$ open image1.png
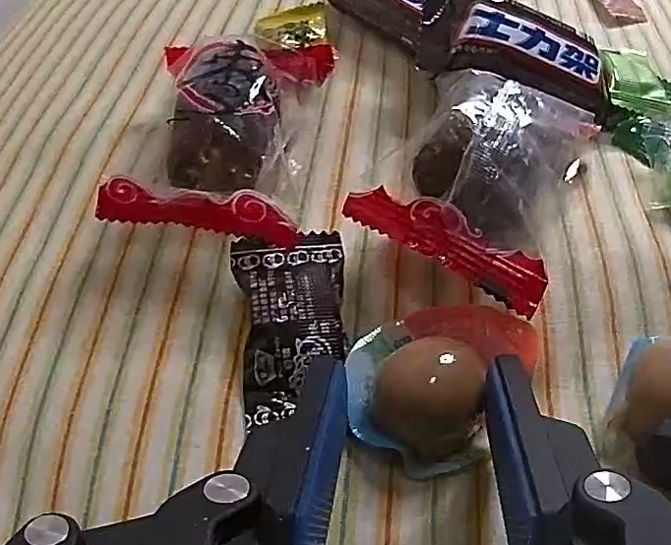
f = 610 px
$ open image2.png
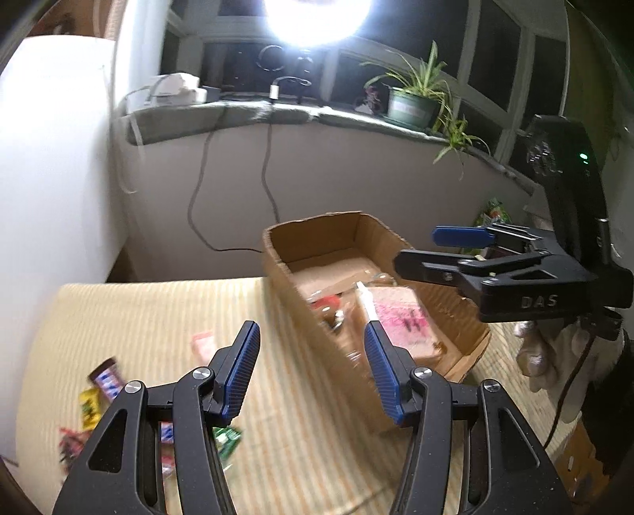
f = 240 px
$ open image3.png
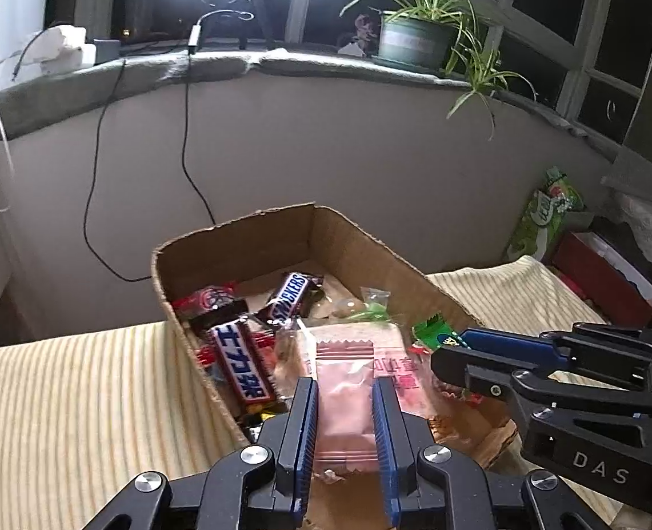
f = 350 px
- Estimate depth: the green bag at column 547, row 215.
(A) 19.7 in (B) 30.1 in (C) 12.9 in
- (B)
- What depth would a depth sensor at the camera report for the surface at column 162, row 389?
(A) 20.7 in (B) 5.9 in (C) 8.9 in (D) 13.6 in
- (C)
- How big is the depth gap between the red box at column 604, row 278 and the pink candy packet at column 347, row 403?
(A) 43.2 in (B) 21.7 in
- (B)
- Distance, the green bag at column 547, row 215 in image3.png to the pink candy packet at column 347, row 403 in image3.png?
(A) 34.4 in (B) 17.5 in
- (A)
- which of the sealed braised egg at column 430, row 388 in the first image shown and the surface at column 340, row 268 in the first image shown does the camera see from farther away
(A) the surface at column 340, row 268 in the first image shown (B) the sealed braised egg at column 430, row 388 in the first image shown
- (A)
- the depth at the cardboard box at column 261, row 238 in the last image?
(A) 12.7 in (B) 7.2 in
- (A)
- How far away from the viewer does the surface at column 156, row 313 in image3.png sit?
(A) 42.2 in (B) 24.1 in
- (B)
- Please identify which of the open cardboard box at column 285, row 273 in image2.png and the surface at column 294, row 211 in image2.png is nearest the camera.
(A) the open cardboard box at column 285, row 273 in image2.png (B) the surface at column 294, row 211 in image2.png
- (A)
